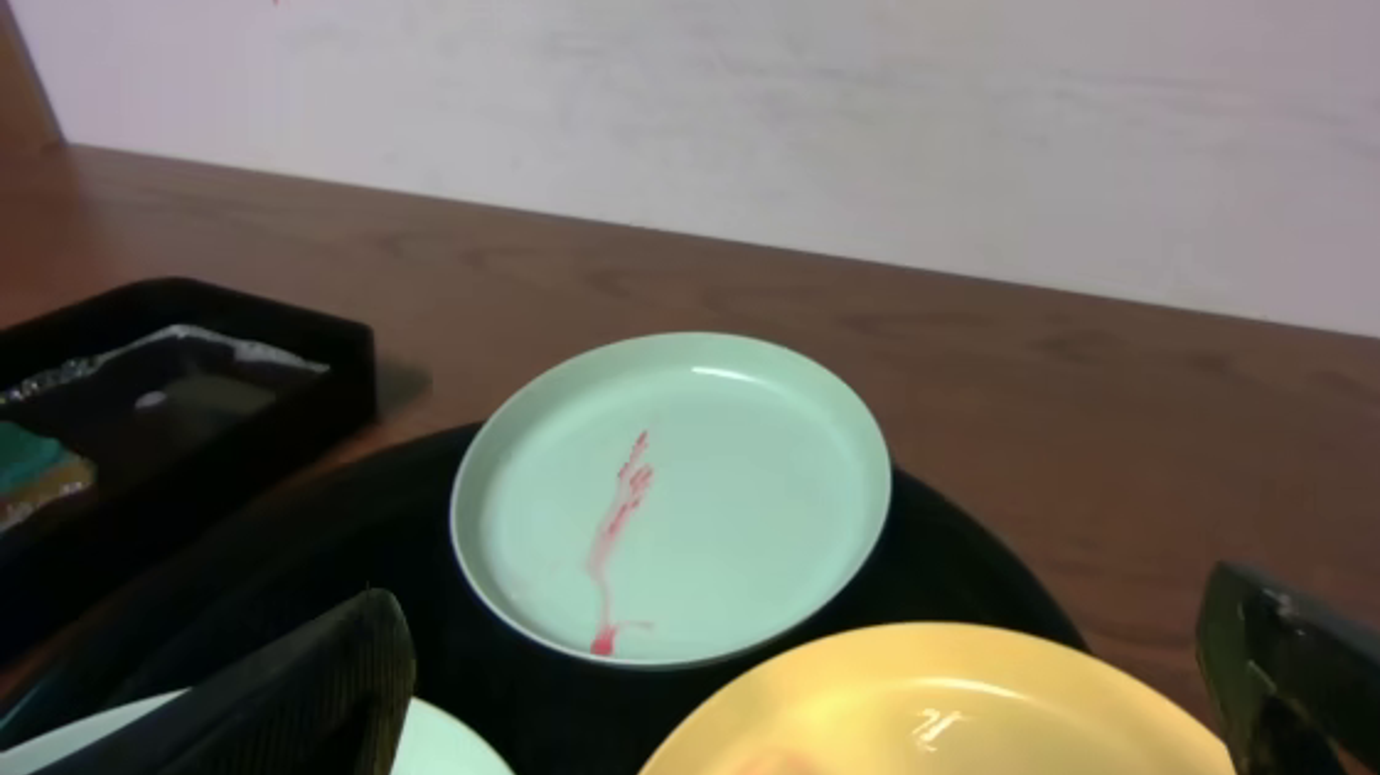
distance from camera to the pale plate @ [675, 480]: 35.4 centimeters
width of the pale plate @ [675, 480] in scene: 17.9 centimeters
